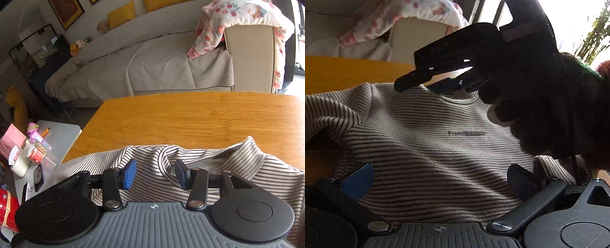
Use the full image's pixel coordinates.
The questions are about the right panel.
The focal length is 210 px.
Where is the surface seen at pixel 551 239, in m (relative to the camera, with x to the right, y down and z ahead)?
(0.031, 0.037, 0.055)

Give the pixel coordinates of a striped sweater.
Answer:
(428, 142)

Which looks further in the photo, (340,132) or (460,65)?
(460,65)

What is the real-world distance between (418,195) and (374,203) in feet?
0.107

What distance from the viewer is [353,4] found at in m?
1.112

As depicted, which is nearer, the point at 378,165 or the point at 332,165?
the point at 378,165

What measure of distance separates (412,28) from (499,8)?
312.7 cm

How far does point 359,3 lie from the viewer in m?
1.126

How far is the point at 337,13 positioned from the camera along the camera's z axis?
42.79 inches

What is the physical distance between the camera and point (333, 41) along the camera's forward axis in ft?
2.243

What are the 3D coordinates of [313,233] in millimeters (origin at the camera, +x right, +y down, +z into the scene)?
(-45, 37, 49)

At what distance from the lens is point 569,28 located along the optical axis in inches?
83.35

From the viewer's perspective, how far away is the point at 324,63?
31.8 centimetres

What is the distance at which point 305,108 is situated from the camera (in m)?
0.148

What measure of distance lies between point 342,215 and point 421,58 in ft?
0.514

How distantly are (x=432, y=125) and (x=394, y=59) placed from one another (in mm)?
714

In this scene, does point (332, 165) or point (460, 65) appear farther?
point (460, 65)

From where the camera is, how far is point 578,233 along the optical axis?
0.055 metres
